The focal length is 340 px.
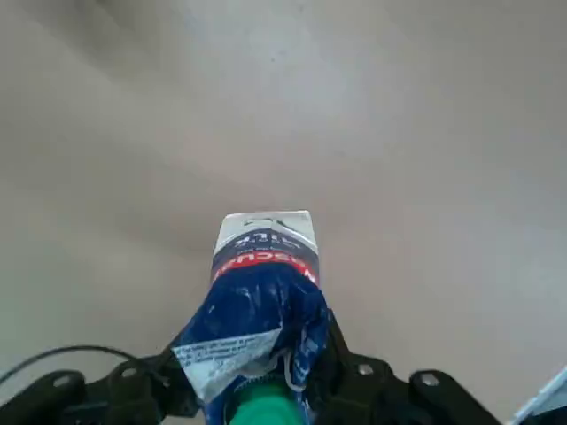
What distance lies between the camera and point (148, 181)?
1.092ft

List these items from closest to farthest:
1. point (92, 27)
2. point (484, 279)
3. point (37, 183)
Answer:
1. point (92, 27)
2. point (37, 183)
3. point (484, 279)

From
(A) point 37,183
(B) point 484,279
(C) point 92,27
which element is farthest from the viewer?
(B) point 484,279

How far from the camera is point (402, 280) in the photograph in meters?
0.359

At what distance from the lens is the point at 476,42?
1.058ft

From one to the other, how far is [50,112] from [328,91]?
26.3 cm

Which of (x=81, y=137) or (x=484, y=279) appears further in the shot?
(x=484, y=279)

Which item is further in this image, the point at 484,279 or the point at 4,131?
the point at 484,279

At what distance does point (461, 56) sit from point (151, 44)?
0.291 meters

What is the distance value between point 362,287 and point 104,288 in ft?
0.874

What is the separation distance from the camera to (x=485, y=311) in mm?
369

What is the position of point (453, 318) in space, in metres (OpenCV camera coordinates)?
(0.181, 0.111, 0.369)

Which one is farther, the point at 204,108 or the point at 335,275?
the point at 335,275

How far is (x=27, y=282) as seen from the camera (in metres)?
0.345

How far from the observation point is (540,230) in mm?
356

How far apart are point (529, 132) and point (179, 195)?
13.89 inches

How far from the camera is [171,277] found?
0.350 m

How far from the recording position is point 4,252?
0.339m

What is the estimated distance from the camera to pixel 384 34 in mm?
318

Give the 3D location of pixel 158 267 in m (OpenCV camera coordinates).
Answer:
(-0.130, 0.053, 0.348)

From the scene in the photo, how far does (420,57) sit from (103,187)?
330 mm

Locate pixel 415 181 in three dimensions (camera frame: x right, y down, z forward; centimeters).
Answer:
(13.0, -3.4, 34.3)

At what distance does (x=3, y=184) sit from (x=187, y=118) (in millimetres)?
190
